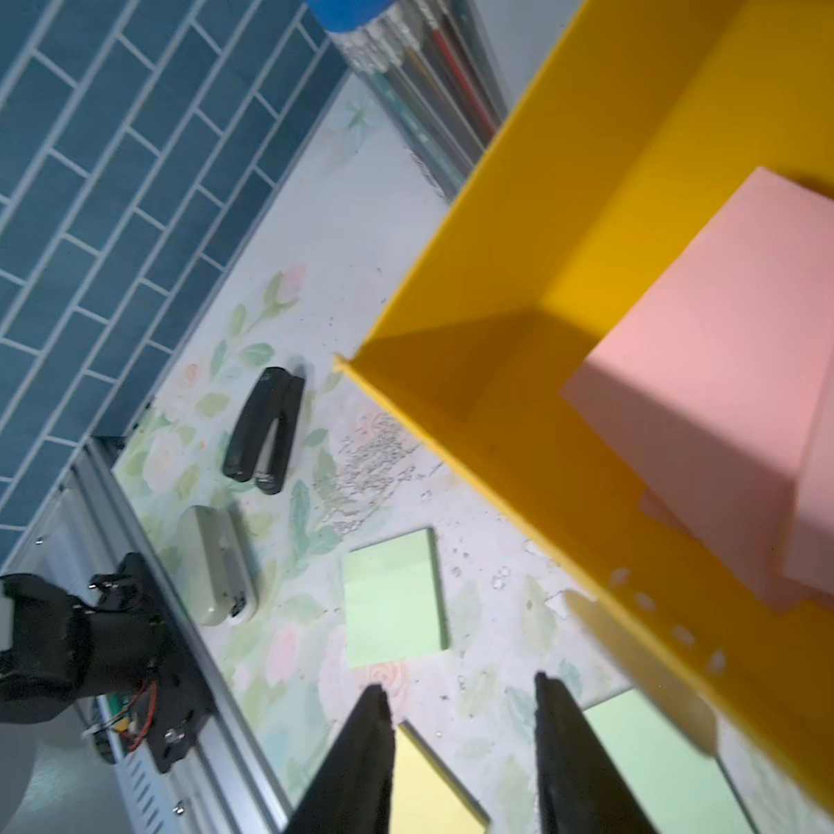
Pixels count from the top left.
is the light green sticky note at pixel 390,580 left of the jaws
yes
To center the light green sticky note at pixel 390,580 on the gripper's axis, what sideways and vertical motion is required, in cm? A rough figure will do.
Move the gripper 5 centimetres left and 15 centimetres down.
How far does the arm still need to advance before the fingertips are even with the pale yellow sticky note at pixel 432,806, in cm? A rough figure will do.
10 centimetres ahead.
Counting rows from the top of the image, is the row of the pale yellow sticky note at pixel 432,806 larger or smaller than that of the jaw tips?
The row number is larger for the pale yellow sticky note at pixel 432,806.
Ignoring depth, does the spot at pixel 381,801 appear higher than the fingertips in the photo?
No.
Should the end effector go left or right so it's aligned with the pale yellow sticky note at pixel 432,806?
Left, as far as I can tell.
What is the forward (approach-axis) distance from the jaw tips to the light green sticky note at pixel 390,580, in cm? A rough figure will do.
20 centimetres forward.
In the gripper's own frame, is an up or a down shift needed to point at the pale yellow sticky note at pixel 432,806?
To aim directly at the pale yellow sticky note at pixel 432,806, the end effector must shift, in its own frame, down.
